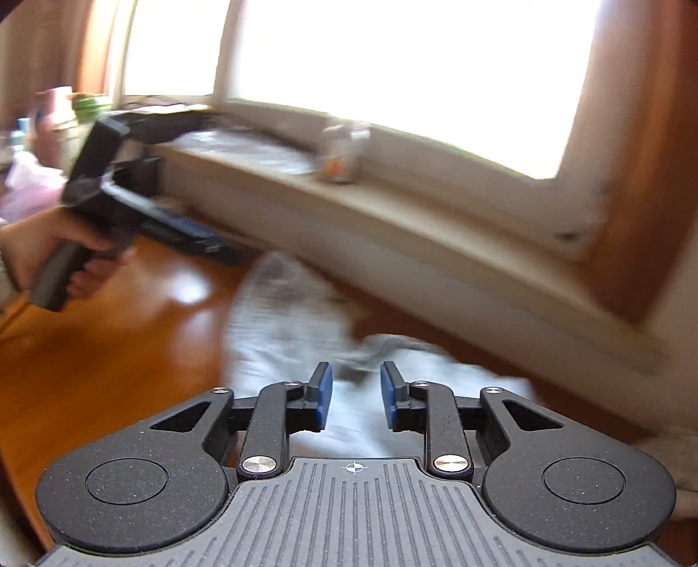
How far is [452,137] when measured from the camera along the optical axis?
0.350m

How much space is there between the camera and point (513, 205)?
13.06 inches

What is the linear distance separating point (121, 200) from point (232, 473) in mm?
262

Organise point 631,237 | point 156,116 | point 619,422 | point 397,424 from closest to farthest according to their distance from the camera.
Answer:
point 397,424, point 631,237, point 619,422, point 156,116

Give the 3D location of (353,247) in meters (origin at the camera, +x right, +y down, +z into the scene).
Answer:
(-0.005, -0.062, 0.374)

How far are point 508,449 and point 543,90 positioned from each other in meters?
0.404

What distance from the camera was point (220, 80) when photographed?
18.88 inches

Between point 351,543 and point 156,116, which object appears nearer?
point 351,543

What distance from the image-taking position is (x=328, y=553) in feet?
0.125

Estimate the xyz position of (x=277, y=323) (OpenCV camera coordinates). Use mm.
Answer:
(-78, 22, 311)

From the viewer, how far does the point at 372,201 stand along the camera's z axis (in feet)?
1.073

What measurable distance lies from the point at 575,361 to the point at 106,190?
477 millimetres

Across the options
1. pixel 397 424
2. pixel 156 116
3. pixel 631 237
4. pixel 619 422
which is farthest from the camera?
pixel 156 116

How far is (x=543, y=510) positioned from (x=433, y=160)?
0.377 meters

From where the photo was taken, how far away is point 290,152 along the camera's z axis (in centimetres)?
41.6

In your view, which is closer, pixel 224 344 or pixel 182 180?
pixel 224 344

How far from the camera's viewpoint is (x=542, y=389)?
0.301m

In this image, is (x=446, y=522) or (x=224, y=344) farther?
(x=224, y=344)

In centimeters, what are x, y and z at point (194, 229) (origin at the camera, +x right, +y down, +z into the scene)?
(-15.5, -6.8, 27.8)

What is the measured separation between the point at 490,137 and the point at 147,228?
379 mm

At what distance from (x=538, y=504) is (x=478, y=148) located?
0.383 metres

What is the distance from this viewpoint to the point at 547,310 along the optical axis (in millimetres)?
263

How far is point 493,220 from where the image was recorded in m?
0.349
